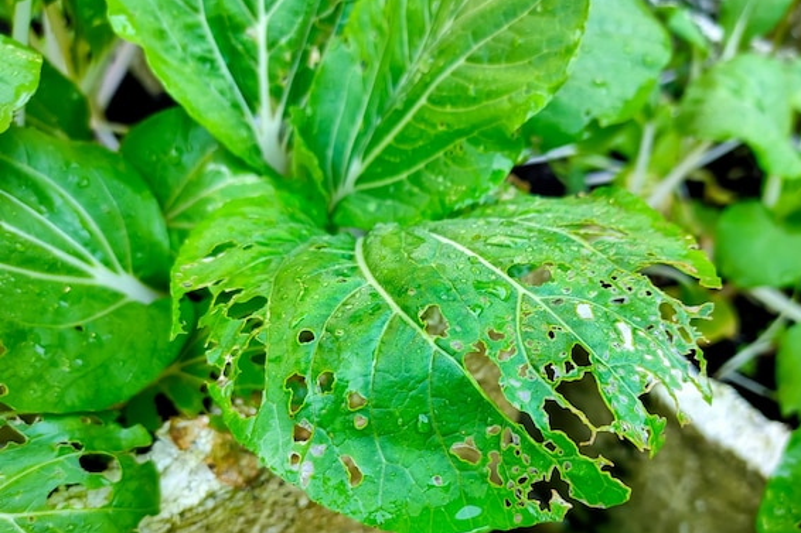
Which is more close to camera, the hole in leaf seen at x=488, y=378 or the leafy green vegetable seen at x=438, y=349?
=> Should be the leafy green vegetable.
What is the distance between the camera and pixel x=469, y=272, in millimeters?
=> Roughly 343mm.
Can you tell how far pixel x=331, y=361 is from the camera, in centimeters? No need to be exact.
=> Pixel x=331, y=361 sits about 33cm away.
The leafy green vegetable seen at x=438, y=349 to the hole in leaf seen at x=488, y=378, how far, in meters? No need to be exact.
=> approx 0.08m
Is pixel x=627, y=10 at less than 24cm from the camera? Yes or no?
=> no
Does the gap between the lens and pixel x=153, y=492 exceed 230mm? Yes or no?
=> yes
